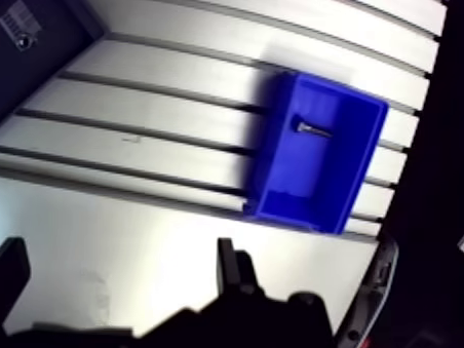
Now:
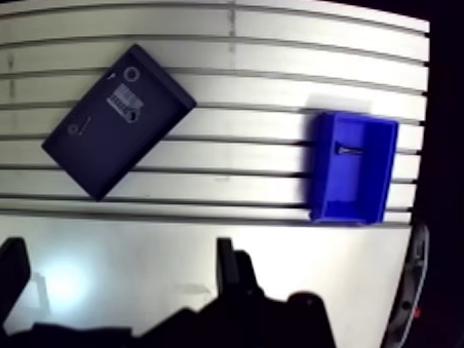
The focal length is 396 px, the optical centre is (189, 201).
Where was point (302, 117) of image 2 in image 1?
[253, 73]
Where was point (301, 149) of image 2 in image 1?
[246, 116]
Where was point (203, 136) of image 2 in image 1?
[114, 79]
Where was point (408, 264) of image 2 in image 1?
[364, 287]
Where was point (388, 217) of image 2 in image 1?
[351, 225]
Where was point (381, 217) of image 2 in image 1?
[342, 224]
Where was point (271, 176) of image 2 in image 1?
[199, 145]
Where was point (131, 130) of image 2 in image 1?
[22, 61]
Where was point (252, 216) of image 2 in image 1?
[165, 194]
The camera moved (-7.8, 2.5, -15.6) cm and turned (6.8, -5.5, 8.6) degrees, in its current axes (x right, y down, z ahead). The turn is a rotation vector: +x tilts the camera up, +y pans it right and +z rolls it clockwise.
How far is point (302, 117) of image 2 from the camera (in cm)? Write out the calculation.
Match in image 1: (253, 73)
Lens distortion: too large to triangulate
Depth by eye ≈ 56.7 cm
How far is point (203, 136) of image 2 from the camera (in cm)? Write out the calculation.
Match in image 1: (114, 79)
Lens distortion: too large to triangulate
Depth by eye ≈ 58.3 cm
